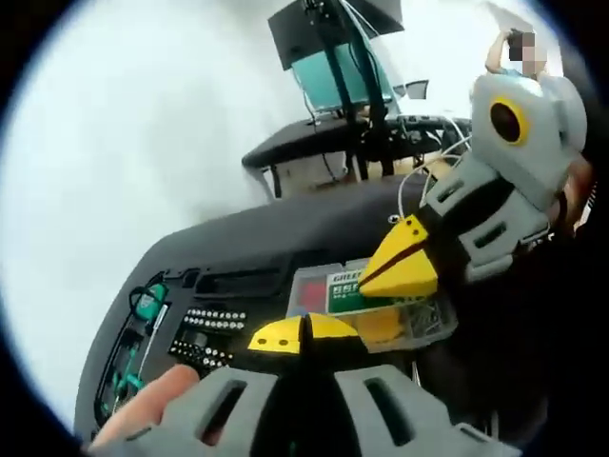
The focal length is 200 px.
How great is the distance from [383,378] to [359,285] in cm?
7.7

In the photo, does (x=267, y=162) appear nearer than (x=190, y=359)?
No

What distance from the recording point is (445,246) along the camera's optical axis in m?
0.094

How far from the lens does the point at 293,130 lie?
116.8cm

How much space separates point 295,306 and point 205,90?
104.0 centimetres

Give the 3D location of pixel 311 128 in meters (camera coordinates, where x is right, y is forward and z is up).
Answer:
(0.019, 1.003, 0.542)

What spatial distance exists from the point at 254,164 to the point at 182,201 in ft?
1.746

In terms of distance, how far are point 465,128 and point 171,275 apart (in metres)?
0.477

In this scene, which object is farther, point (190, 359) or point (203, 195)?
point (203, 195)

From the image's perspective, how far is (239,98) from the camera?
3.305 ft

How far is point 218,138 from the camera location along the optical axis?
82.7cm

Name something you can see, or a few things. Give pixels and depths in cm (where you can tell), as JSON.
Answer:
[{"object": "clear plastic parts box", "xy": [354, 293]}, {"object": "open black toolbox", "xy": [211, 286], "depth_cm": 18.8}, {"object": "monitor", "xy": [333, 76], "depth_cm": 58.1}, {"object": "black table", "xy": [314, 214], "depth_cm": 27.7}]

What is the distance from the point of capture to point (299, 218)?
0.282 meters

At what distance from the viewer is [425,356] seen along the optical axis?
84 millimetres

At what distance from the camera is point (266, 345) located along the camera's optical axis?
0.236ft

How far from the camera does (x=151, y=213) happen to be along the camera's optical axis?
0.463 m

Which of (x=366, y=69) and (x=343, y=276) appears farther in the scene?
(x=366, y=69)

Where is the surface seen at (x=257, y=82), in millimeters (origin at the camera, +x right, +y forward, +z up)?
(-398, 1243, 1140)
